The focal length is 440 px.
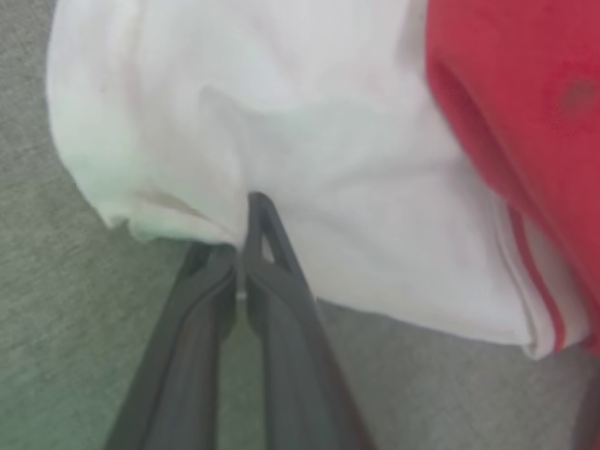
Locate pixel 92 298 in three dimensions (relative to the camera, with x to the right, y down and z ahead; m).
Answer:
(-0.045, 0.016, 0.092)

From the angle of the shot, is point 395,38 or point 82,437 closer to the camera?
point 82,437

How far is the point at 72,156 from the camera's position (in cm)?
8.7

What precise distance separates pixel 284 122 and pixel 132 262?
0.158 feet

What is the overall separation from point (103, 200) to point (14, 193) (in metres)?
0.02

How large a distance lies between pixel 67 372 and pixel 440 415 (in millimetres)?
87

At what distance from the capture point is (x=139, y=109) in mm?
95

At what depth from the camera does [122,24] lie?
93 mm

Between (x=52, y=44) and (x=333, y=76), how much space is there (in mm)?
67

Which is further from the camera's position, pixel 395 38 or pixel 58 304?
pixel 395 38

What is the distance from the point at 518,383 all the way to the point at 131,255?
10.1cm

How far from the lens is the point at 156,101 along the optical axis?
0.10 meters

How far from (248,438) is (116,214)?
58 mm

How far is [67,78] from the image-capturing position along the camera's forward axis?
3.53 inches

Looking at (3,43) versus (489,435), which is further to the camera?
(489,435)

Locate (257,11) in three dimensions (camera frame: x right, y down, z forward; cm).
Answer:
(-1.1, -5.4, 10.3)

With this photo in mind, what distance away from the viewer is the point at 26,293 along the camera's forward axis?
0.290ft

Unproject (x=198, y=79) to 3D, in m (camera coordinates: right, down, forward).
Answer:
(-0.024, -0.035, 0.099)

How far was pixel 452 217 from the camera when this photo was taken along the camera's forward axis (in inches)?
4.55

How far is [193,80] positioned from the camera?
0.323 feet

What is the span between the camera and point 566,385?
123mm
